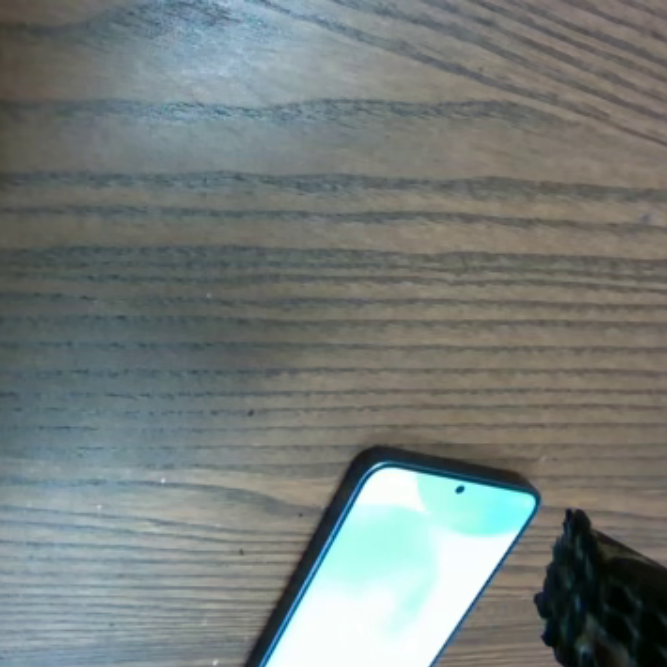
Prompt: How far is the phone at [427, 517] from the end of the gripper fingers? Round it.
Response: 12 centimetres

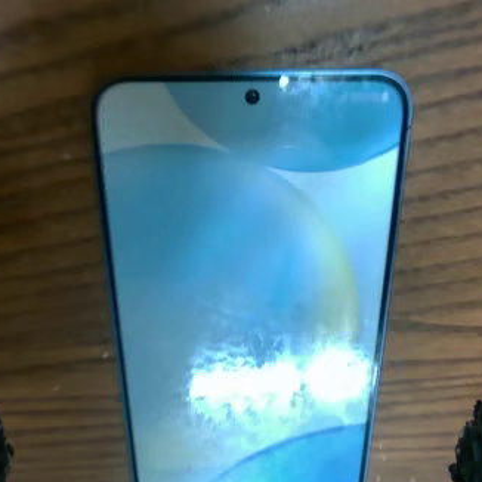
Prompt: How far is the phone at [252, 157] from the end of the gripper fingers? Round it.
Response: 6 centimetres

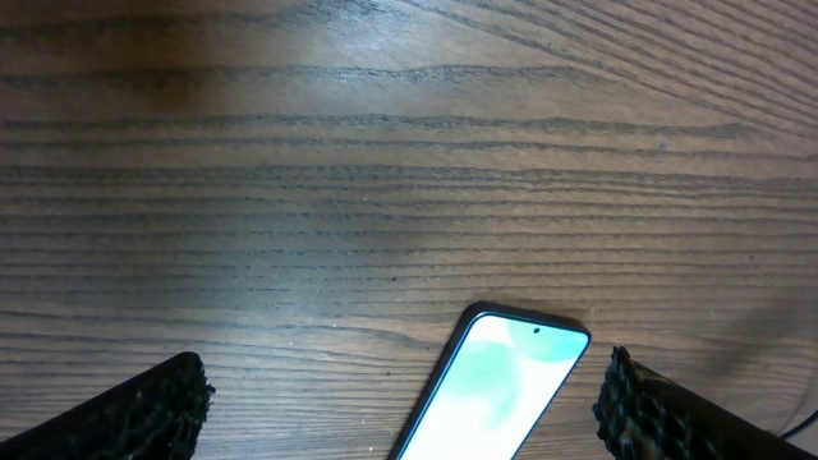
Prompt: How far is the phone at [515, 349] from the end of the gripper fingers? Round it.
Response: 12 centimetres

